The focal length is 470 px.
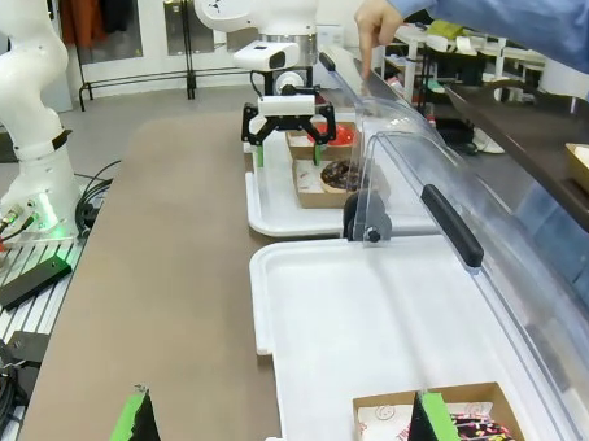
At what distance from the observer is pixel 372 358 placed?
46.4 centimetres

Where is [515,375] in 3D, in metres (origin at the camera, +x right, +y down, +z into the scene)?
(0.235, 0.156, 0.437)

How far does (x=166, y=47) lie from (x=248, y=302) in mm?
4049

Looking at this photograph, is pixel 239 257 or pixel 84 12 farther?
pixel 84 12

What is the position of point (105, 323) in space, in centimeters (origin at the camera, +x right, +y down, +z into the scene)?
(-21.8, 11.7, 50.5)

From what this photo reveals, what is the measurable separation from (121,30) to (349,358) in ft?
13.79

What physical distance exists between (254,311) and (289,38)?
39.3cm

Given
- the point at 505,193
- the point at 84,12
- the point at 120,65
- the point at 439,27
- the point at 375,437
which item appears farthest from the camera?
the point at 120,65

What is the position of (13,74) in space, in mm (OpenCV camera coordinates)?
(-505, -282, 728)

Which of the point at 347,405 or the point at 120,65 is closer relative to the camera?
the point at 347,405

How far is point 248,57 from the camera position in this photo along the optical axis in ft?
2.07

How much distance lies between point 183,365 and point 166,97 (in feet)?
12.88

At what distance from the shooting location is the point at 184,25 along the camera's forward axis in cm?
395.2

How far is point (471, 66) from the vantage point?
9.605ft

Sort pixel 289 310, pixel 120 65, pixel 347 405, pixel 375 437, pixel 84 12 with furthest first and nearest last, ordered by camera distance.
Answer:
pixel 120 65
pixel 84 12
pixel 289 310
pixel 347 405
pixel 375 437

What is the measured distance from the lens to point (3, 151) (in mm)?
3238

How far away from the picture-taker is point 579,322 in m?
0.26

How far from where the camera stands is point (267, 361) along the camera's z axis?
0.47 metres

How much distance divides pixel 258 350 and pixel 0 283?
2.062 feet

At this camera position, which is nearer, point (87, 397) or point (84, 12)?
point (87, 397)

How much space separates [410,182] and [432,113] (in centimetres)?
299.3

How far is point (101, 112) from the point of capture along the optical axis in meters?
3.79

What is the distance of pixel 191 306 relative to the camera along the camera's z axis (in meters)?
0.54
